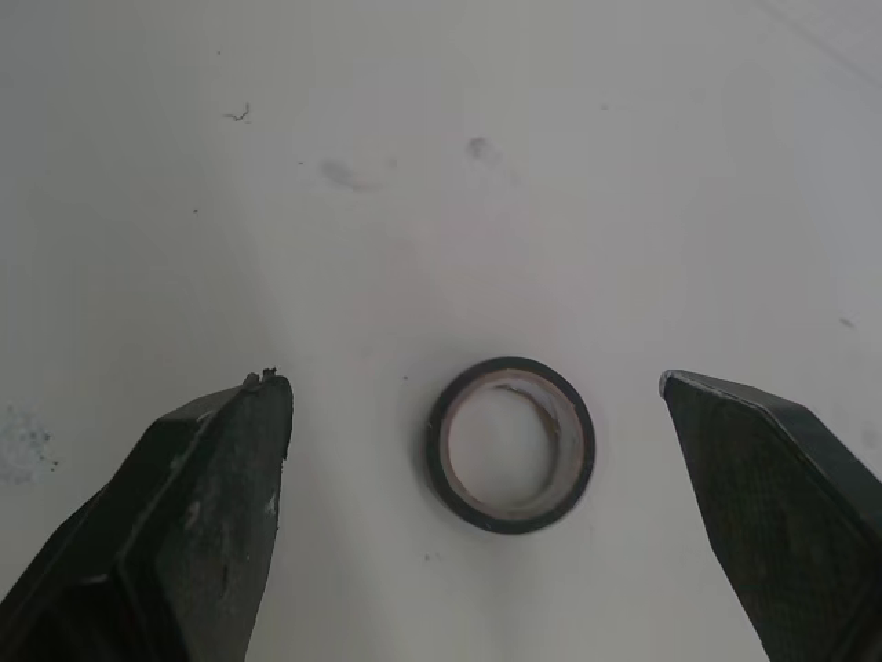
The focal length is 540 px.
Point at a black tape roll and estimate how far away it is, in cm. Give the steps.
Position in the image: (561, 410)
Edge pixels: (510, 357), (510, 534)
Apparent size = 534 - 357 = 177 px
Physical size: about 5.1 cm
Distance = focal length * physical size / apparent size = 540 * 5.1 / 177 = 15.6 cm
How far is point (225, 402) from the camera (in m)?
0.076
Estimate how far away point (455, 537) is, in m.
0.157
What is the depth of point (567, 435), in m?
0.165
